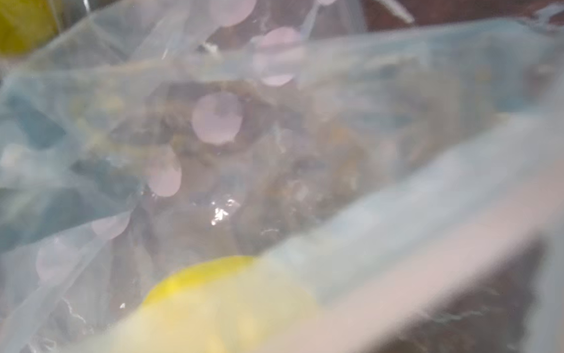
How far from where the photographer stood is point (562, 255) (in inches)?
5.34

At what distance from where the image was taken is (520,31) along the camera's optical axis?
0.503ft

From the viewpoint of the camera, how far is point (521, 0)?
155 millimetres

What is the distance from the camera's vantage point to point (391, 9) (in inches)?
6.55

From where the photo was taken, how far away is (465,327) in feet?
0.45

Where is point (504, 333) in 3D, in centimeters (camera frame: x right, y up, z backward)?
(8.9, -5.9, -13.5)

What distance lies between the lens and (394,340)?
5.60 inches

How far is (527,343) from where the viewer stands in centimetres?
13.3

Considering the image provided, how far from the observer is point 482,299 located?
138mm

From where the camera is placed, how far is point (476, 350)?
13.6cm
